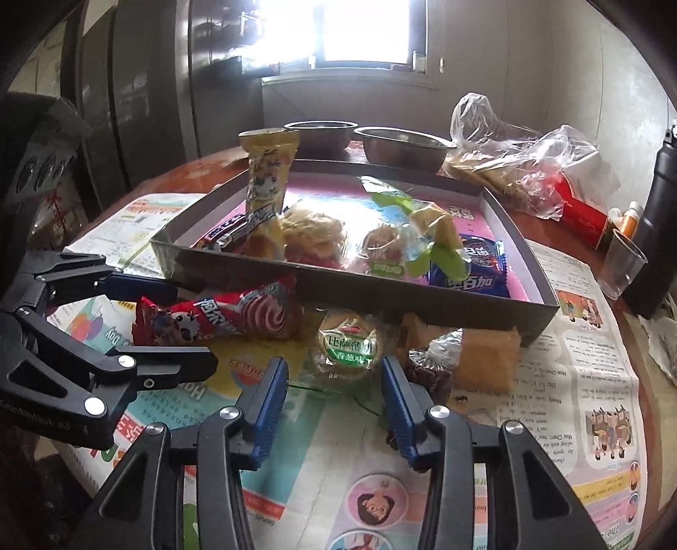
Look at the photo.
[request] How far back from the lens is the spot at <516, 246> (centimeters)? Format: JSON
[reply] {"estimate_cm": 19}
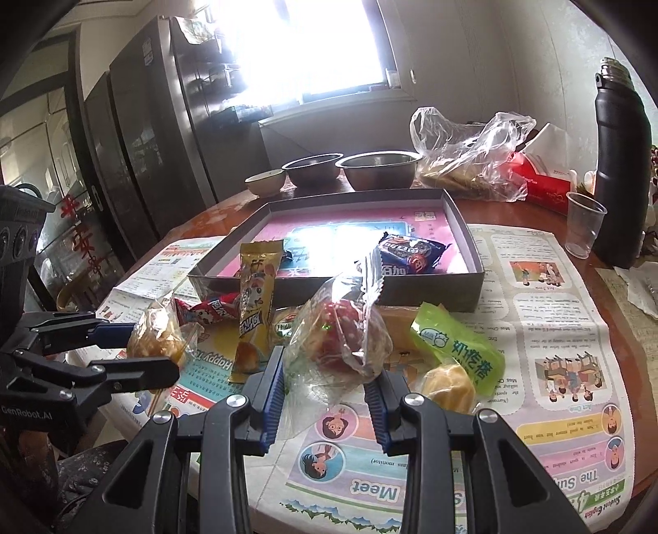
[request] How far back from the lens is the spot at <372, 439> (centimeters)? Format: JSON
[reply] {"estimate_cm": 13}
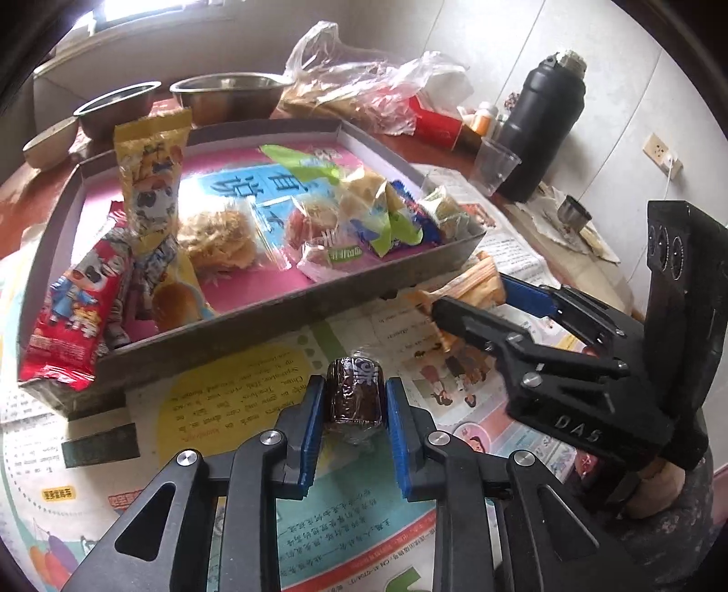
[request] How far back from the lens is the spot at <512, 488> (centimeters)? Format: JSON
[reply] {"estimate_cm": 6}
